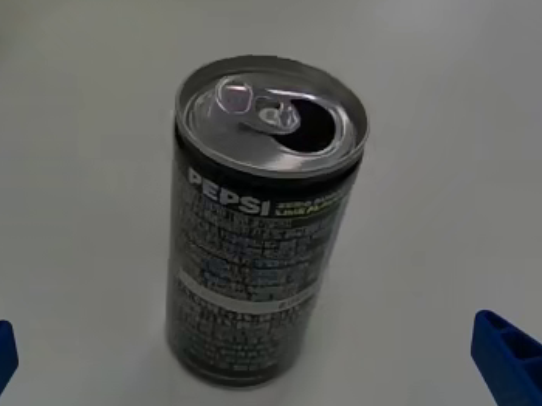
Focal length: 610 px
Do you know how wide the can at pixel (264,178) is?
(A) 47 mm
(B) 14 mm
(C) 26 mm
=> (A)
The can at pixel (264,178) — depth?
(A) 148 mm
(B) 93 mm
(C) 238 mm
(D) 381 mm
=> (A)
